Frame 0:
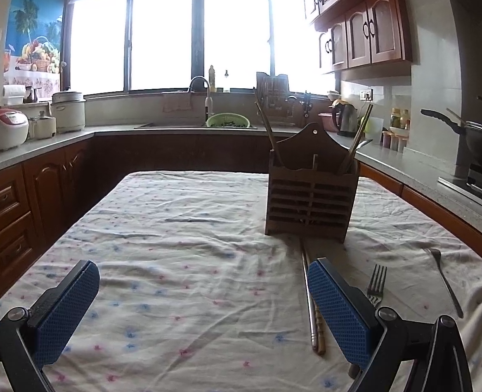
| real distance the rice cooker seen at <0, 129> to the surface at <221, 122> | 145 centimeters |
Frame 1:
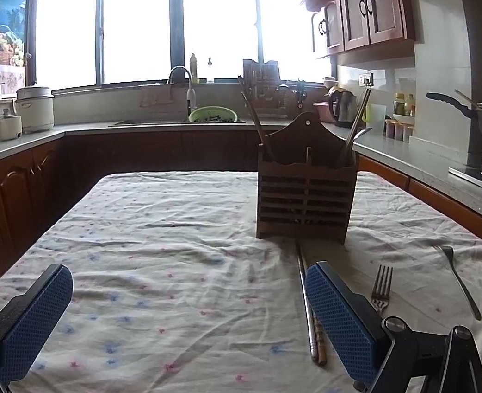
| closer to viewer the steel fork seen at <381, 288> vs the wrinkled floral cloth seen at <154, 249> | the steel fork |
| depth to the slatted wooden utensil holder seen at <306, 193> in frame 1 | 40 centimeters |
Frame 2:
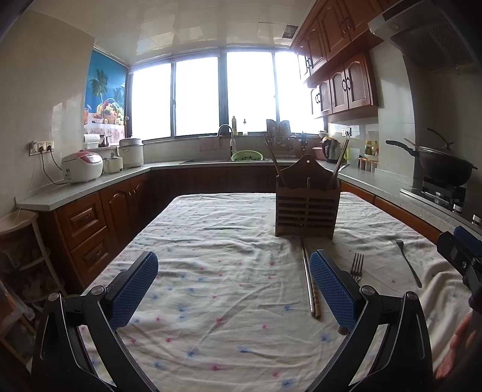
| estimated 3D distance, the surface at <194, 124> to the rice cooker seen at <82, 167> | 155 centimeters |
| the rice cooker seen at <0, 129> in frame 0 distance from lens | 76 centimeters |
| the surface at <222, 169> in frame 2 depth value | 157 centimeters |
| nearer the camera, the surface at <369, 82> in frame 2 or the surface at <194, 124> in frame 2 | the surface at <369, 82> in frame 2 |
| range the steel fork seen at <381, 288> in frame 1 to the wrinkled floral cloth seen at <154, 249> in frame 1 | 30 centimeters |
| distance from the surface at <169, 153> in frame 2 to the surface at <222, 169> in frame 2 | 92 centimeters |
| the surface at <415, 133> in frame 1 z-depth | 106 centimeters |
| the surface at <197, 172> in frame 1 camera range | 74 centimeters |
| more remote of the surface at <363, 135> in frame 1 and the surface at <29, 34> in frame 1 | the surface at <29, 34> in frame 1 |
